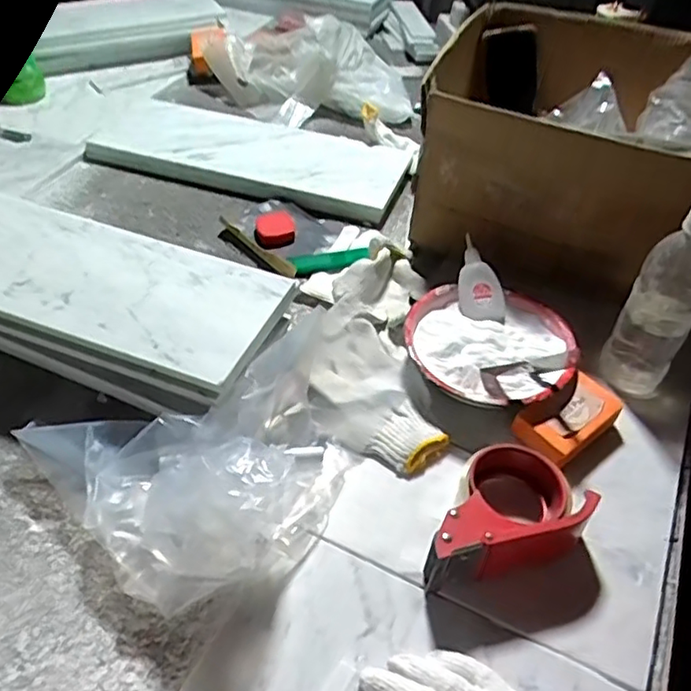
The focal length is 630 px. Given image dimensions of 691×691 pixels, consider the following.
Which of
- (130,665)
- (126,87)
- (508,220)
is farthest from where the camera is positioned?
(126,87)

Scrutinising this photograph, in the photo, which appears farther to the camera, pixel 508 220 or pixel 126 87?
pixel 126 87

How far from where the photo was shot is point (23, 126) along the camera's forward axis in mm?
1025

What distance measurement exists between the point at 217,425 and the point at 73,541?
6.21 inches

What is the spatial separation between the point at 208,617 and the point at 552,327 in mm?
434

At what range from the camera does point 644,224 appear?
640 millimetres

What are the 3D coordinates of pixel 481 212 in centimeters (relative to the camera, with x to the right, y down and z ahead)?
(16.1, -15.8, 74.9)

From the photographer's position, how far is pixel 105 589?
0.514 m

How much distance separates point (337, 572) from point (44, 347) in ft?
1.171

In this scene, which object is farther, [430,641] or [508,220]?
[508,220]

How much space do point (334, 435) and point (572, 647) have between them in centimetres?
26.2

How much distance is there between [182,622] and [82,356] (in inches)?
10.36

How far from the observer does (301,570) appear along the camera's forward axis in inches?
20.40

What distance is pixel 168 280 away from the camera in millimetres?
644

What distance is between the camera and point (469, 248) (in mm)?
687

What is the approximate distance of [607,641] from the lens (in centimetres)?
48.3

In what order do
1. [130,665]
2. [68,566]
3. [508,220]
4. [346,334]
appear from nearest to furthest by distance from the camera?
1. [130,665]
2. [68,566]
3. [346,334]
4. [508,220]

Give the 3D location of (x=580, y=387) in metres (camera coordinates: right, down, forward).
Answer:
(0.231, 0.041, 0.620)

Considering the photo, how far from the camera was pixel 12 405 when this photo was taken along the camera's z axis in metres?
0.642

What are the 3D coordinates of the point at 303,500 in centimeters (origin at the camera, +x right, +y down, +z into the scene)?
(-3.7, 13.5, 54.9)

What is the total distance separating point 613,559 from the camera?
1.742 feet

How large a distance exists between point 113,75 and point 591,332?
966 mm
